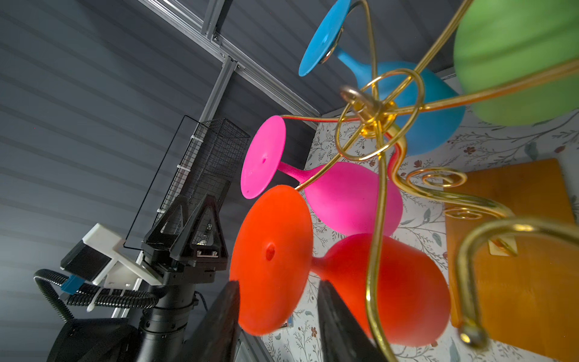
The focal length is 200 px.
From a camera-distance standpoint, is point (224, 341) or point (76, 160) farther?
point (76, 160)

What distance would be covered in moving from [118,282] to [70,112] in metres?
0.483

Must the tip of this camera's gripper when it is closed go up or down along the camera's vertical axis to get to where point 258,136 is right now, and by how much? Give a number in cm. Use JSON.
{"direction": "up", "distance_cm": 8.9}

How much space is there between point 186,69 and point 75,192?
1.363ft

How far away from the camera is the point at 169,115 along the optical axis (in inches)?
23.05

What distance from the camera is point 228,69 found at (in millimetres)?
649

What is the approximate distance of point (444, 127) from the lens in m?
0.214

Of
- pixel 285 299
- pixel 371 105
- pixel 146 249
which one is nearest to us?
pixel 285 299

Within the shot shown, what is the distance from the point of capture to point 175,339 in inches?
9.77

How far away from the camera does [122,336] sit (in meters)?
0.227

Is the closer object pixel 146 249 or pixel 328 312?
pixel 328 312

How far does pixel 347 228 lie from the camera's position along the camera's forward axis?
0.211 m

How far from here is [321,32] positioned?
8.44 inches

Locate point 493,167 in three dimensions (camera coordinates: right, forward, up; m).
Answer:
(0.336, 0.316, 0.014)

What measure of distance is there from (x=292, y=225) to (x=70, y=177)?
62.6 centimetres

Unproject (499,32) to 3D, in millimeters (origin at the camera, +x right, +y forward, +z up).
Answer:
(153, 141, 93)

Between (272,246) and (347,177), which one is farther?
(347,177)

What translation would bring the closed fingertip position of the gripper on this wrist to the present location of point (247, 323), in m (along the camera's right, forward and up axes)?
(-0.015, 0.011, -0.021)

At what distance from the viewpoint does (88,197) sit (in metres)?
0.498

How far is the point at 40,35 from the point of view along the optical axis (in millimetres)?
455

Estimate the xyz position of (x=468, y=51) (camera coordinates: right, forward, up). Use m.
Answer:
(0.151, 0.161, 0.093)

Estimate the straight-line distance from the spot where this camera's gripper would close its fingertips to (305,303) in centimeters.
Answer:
49.7

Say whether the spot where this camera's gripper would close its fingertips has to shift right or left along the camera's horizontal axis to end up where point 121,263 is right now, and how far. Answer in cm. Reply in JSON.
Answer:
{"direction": "left", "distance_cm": 17.0}

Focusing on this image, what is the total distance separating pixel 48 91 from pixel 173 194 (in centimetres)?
34.3

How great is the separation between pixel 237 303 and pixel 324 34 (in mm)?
232

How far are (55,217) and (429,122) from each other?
73.7 centimetres

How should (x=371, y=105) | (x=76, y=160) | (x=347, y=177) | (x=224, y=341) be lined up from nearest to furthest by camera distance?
(x=224, y=341) → (x=371, y=105) → (x=347, y=177) → (x=76, y=160)
